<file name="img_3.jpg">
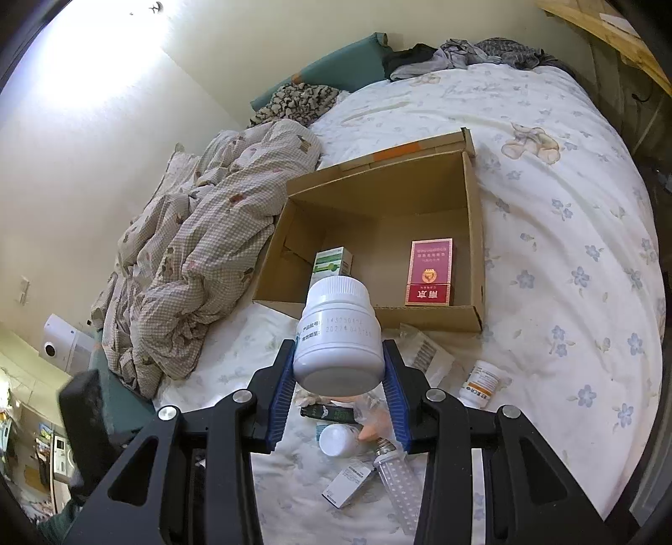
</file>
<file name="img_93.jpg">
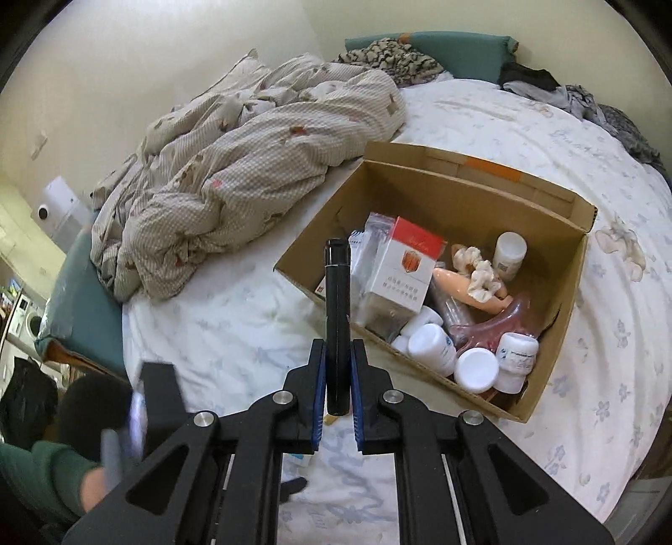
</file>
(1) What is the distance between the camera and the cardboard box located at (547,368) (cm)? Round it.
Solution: Approx. 14 cm
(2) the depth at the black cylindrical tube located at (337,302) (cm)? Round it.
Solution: Approx. 11 cm
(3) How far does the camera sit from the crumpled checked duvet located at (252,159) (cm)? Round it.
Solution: Approx. 37 cm
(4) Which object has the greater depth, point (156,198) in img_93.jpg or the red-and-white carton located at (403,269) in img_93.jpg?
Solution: Point (156,198) in img_93.jpg
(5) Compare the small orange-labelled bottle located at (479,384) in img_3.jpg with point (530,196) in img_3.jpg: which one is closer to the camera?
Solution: The small orange-labelled bottle located at (479,384) in img_3.jpg
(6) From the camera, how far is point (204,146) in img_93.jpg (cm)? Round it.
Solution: Approx. 47 cm
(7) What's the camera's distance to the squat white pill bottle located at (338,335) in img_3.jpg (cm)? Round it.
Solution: Approx. 10 cm
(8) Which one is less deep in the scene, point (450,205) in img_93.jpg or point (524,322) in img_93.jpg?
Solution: Point (524,322) in img_93.jpg
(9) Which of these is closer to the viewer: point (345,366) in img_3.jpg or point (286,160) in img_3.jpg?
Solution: Point (345,366) in img_3.jpg
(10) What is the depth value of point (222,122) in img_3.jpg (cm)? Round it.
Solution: Approx. 142 cm
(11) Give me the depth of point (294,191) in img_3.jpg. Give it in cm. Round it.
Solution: Approx. 42 cm
